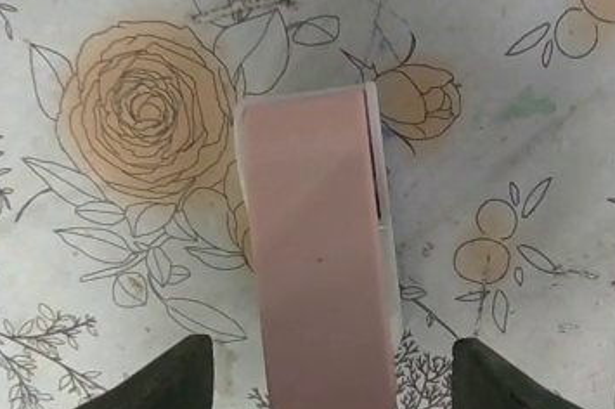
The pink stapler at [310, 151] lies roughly 54 millimetres from the fingertips.
